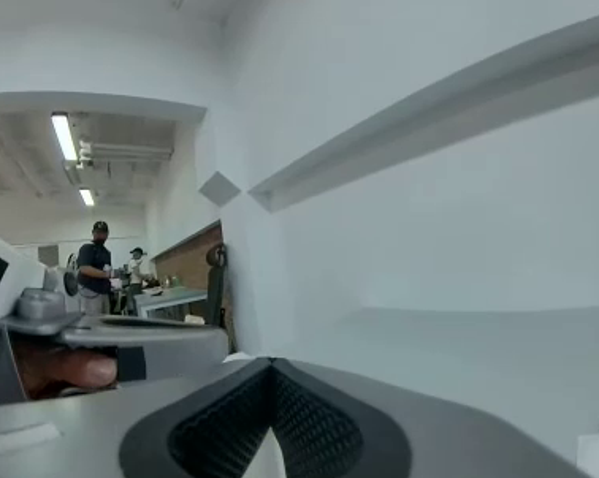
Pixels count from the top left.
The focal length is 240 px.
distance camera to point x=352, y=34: 31.4 in
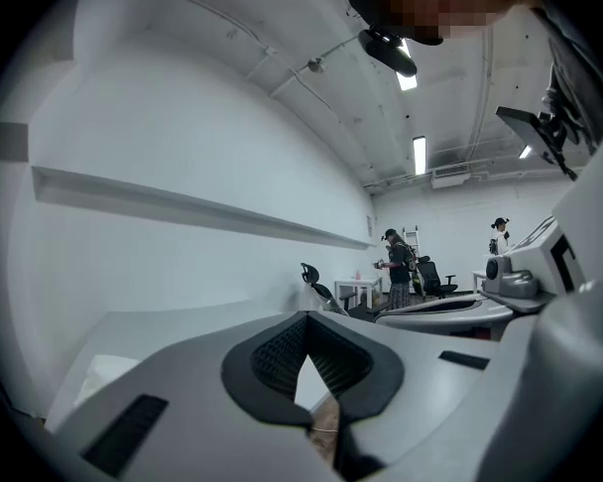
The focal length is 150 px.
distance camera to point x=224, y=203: 38.8 in
